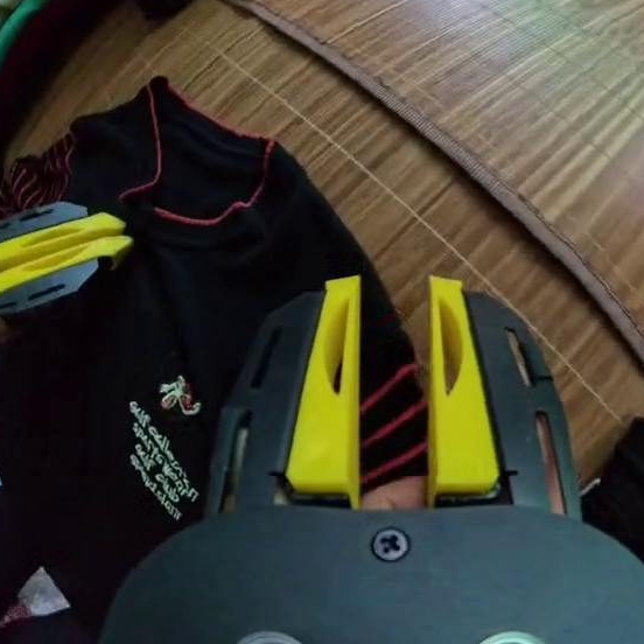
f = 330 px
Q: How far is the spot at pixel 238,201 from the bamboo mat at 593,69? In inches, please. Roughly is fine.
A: 10 in
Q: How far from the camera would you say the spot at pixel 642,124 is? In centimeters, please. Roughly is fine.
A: 11 cm
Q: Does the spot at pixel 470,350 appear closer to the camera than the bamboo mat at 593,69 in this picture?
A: Yes
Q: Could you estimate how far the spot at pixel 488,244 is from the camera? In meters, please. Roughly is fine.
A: 0.14 m
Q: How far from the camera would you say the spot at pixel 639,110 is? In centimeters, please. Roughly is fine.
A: 11 cm
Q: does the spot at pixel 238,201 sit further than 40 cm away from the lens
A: No
